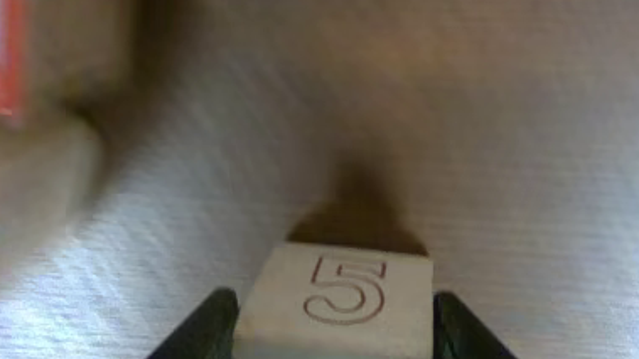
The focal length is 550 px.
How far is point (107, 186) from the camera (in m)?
0.114
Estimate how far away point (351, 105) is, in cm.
10.1
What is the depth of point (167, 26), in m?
0.102
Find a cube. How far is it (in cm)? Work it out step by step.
Pixel: (332, 331)
Opposite edges: (235, 333), (432, 333)
Size in the image = 432 − 235 = 197 px
Real size ≈ 2.8 cm
Depth = focal length × real size / size in the image = 550 × 2.8 / 197 = 7.8 cm
